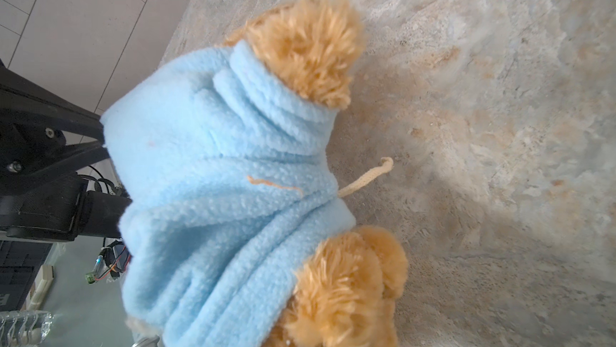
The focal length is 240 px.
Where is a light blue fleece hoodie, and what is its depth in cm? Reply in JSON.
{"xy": [210, 124], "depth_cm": 8.4}
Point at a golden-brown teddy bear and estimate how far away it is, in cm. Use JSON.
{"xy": [306, 38], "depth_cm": 7.5}
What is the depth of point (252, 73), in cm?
7.6
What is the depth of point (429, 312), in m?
0.164
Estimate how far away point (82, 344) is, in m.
0.421
